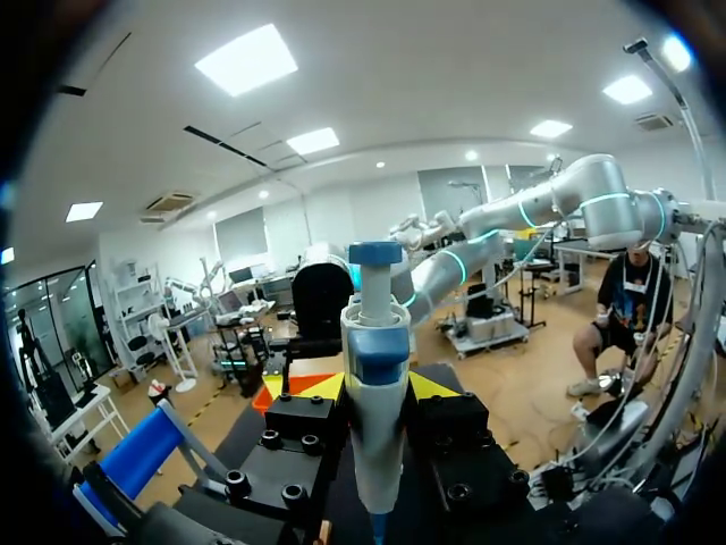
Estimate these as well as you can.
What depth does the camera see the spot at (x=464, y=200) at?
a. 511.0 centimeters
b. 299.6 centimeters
a

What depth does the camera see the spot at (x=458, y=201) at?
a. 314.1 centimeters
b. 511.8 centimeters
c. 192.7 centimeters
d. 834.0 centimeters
b

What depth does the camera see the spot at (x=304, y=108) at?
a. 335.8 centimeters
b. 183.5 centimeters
b

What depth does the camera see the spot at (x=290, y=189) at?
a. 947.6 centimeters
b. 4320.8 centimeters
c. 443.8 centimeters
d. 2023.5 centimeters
c

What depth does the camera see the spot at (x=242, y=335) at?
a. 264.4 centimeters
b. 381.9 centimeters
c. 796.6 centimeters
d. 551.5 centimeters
a

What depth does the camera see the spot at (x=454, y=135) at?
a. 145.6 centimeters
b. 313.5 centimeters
b

